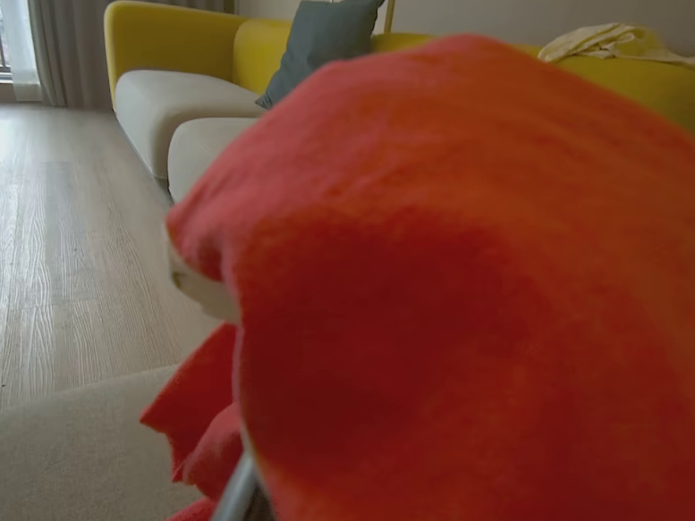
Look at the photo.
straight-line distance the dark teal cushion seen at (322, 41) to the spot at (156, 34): 1.27 m.
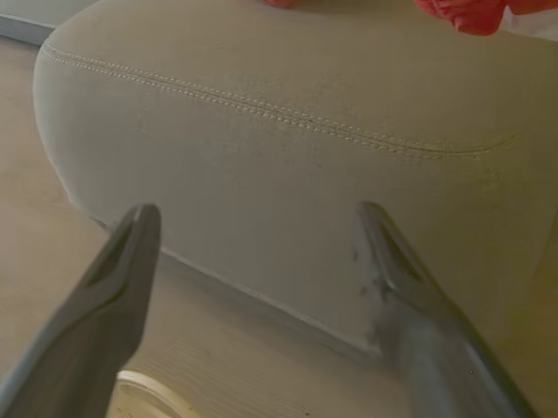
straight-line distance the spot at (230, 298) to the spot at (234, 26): 0.37 m.
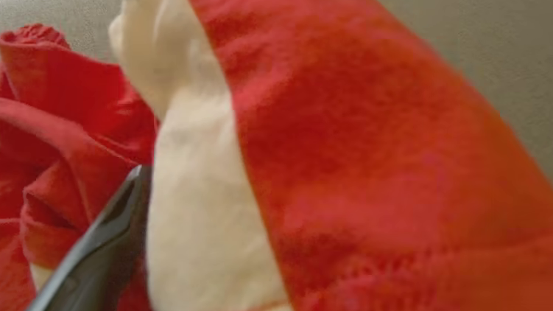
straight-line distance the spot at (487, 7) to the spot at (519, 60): 0.08 m.
